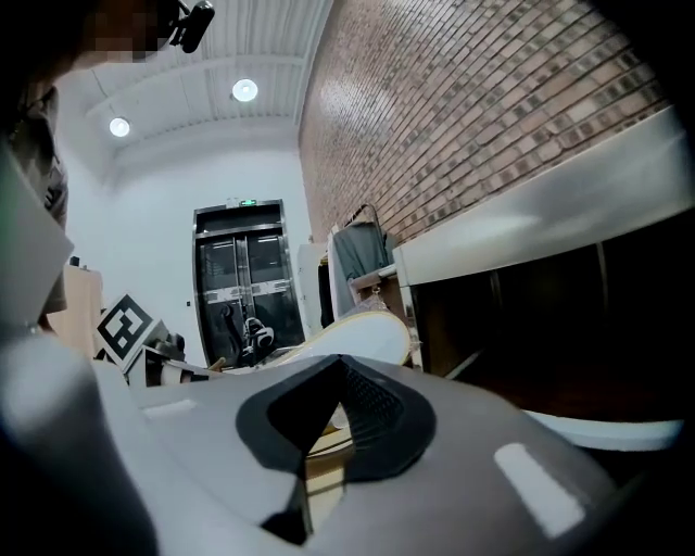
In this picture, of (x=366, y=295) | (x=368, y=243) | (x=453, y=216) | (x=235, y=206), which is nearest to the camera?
(x=366, y=295)

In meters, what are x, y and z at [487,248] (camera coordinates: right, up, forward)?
(0.172, 0.032, 0.159)

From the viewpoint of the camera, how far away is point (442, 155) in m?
0.611

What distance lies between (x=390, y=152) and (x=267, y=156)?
3.898 meters

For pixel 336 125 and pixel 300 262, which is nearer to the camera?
pixel 336 125

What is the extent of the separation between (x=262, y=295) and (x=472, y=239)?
11.226 ft

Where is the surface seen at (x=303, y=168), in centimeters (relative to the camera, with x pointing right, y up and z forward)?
(-96.2, 252.9, 347.6)

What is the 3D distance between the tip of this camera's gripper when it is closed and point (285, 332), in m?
3.378

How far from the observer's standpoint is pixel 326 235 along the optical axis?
2.484 meters

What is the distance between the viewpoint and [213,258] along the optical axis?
280.5 centimetres

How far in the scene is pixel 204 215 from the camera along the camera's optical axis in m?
2.730

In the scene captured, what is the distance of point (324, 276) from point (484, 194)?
4.154ft

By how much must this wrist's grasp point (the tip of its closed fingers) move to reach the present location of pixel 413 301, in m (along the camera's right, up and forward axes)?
(0.137, 0.003, 0.185)

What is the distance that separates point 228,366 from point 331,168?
379.2cm

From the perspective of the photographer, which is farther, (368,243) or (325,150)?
(325,150)

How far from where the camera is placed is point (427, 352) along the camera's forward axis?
285 mm

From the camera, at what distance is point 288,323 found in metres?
3.131

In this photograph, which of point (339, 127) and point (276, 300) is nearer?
point (339, 127)

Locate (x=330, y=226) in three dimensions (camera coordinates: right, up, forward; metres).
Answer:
(-0.185, 0.675, 2.242)

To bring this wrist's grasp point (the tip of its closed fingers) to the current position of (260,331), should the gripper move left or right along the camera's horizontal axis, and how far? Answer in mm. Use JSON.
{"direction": "left", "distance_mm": 1027}

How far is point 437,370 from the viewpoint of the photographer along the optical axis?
297 mm

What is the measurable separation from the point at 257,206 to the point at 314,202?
1.339 metres

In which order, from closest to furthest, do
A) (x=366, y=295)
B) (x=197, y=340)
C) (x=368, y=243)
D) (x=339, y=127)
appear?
(x=366, y=295), (x=368, y=243), (x=339, y=127), (x=197, y=340)

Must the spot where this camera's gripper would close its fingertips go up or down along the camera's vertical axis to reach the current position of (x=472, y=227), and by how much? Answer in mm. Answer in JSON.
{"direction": "up", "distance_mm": 112}

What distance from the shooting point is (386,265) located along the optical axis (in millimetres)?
836

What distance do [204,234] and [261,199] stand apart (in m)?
1.386

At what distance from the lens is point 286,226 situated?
330.3 centimetres
